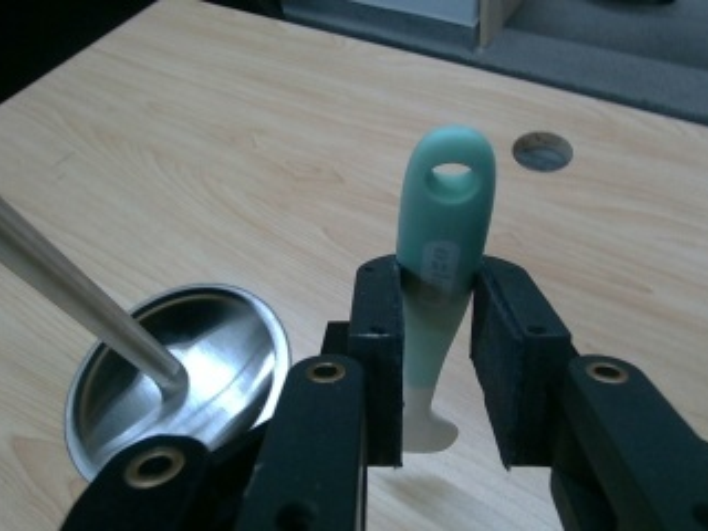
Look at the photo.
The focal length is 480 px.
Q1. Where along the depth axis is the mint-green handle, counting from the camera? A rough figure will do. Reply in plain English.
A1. It's about 10 centimeters away.

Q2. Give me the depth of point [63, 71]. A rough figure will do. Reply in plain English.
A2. Point [63, 71] sits about 58 centimeters away.

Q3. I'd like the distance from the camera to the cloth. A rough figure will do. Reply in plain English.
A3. I can't spot any cloth.

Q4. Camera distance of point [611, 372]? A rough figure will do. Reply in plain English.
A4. It's about 7 centimeters away.

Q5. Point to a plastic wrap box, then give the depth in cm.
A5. I can't answer that: there isn't a plastic wrap box in the photo.

